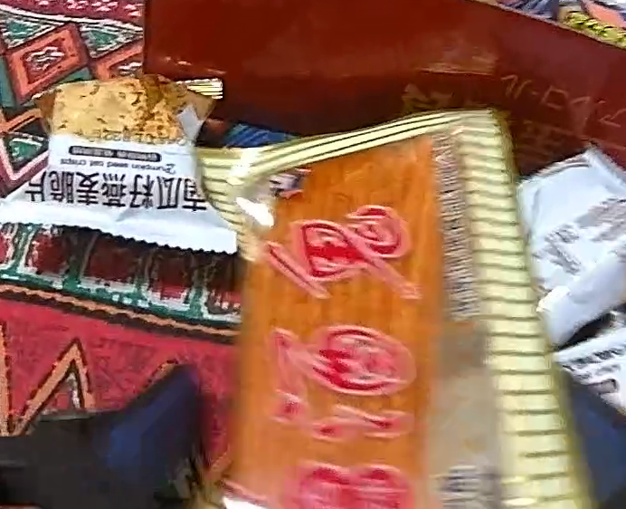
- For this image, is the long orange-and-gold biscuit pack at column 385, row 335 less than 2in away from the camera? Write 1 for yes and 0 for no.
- 0
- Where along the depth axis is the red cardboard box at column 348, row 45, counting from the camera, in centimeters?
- 20.1cm
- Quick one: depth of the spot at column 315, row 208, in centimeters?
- 17.6cm
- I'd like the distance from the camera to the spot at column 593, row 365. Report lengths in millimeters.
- 170mm
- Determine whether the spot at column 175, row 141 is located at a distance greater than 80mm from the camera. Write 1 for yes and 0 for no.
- 1
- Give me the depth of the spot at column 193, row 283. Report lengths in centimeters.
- 18.7cm
